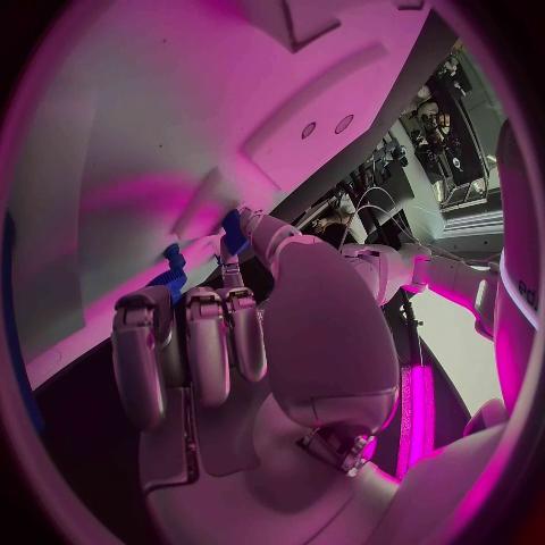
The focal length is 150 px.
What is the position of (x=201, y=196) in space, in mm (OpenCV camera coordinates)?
(-40, -36, 82)

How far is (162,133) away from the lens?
0.126 ft

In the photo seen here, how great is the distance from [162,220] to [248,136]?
6.3cm

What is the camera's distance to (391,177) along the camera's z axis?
3.202 ft

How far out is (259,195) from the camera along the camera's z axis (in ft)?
0.48

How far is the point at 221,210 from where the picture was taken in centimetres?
10.9

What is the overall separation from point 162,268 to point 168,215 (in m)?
0.07

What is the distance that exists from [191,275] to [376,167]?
1491mm

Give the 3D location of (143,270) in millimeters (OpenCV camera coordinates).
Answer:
(-100, -1, 99)

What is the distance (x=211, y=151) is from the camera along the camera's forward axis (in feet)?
0.21

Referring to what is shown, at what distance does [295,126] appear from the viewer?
0.07m

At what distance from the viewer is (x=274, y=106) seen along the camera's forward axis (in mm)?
61

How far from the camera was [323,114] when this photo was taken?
7.5 centimetres

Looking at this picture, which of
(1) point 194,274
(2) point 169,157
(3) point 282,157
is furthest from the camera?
(1) point 194,274

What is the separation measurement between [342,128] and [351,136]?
0.05 metres

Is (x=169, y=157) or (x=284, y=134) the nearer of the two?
(x=169, y=157)

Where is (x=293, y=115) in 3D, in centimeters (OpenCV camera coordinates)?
(1.4, -6.9, 6.6)

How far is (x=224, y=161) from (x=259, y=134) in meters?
0.02

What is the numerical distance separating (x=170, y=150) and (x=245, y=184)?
7.1 centimetres

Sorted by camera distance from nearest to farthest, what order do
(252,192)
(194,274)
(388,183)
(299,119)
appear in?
(299,119), (252,192), (194,274), (388,183)

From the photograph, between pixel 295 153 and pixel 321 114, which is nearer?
pixel 321 114

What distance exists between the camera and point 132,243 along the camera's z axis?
6.8 cm
